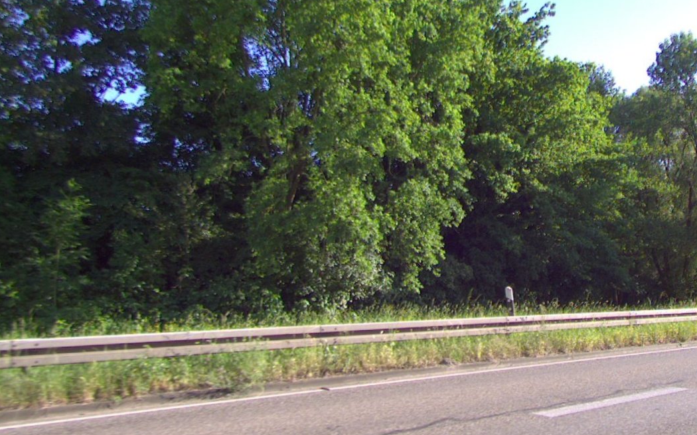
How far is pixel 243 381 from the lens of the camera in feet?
28.8

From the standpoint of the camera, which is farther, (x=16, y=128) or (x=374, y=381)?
(x=16, y=128)

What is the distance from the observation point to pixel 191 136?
27.6 m

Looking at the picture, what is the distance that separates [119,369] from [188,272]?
1178 centimetres

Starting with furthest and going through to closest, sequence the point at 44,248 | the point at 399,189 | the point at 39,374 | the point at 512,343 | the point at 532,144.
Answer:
1. the point at 532,144
2. the point at 44,248
3. the point at 399,189
4. the point at 512,343
5. the point at 39,374

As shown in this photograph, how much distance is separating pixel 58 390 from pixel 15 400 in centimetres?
42

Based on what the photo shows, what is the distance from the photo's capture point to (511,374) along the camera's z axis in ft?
32.0

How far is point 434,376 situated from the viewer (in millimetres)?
9807

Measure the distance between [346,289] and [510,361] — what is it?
1045 centimetres

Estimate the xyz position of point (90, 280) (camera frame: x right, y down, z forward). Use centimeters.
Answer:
(-685, 169, 1875)

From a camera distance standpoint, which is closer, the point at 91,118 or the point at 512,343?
the point at 512,343

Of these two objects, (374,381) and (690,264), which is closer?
(374,381)

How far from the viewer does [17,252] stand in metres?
21.5

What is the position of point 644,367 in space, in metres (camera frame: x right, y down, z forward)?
(4.93, 2.38, 10.32)

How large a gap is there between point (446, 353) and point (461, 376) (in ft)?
4.05

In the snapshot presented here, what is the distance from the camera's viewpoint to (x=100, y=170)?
23.8 meters

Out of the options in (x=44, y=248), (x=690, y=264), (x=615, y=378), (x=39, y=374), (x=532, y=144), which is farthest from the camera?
(x=690, y=264)

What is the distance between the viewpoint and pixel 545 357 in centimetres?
1184

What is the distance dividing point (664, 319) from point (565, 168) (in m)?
17.0

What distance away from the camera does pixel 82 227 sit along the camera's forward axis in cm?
2207

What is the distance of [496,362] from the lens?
36.5 feet

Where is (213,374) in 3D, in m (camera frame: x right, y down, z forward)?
(-1.74, 1.99, 8.78)

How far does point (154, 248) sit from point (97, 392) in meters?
13.1
